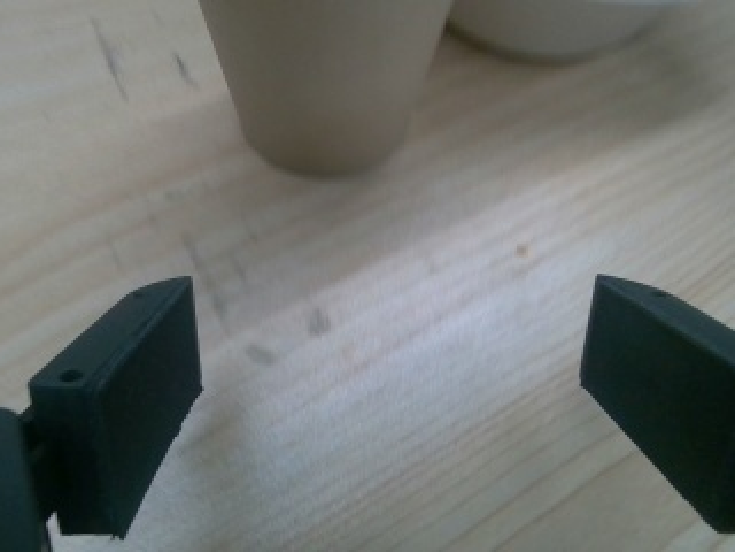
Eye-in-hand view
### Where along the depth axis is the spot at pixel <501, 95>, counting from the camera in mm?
172

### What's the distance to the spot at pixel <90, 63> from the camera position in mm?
161

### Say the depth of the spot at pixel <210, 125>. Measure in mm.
154

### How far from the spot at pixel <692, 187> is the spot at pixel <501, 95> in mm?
66

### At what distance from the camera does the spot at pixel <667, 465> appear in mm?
79

